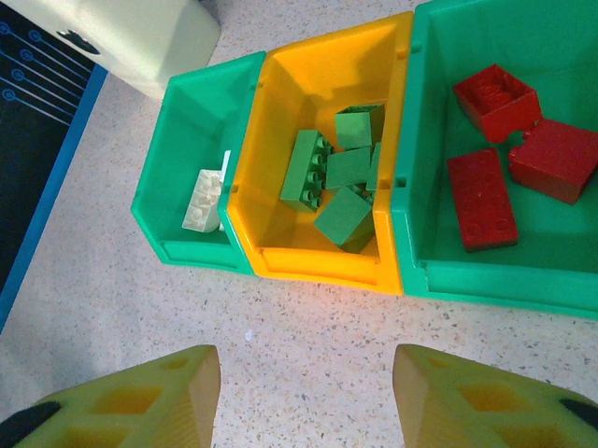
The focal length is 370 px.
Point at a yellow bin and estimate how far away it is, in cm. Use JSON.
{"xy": [312, 78], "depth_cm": 30.9}
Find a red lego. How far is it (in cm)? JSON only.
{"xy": [482, 204], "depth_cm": 23.0}
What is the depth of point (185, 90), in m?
0.366
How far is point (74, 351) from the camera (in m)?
0.444
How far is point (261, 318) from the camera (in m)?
0.320
